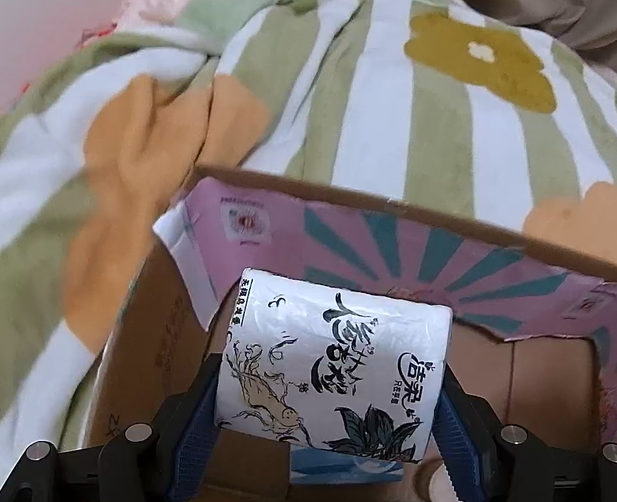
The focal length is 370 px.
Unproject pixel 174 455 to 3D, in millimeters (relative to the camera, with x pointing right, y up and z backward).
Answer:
(-31, -46, -70)

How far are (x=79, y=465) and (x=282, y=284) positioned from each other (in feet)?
0.241

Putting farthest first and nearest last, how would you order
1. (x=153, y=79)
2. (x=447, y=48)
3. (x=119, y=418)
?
(x=447, y=48)
(x=153, y=79)
(x=119, y=418)

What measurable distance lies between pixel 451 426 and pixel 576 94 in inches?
24.20

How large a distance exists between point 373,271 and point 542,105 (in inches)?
16.03

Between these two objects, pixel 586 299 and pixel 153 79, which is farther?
pixel 153 79

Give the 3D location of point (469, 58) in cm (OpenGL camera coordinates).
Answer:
(23.8, 29.5, -46.1)

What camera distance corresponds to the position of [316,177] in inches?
12.71

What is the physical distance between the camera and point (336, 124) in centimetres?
35.4

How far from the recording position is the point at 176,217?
174 mm

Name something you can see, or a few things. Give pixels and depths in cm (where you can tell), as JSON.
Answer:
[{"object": "open cardboard box", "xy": [537, 247], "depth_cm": 16.5}, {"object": "jar", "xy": [447, 488]}, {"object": "wrapped toilet paper roll", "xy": [334, 364], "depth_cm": 9.4}]

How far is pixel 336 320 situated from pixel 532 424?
0.689 ft

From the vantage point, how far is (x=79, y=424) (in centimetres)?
20.5

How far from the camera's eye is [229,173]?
189 mm

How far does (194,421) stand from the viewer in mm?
82

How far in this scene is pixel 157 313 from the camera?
170 millimetres

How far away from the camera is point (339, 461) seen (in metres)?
0.178
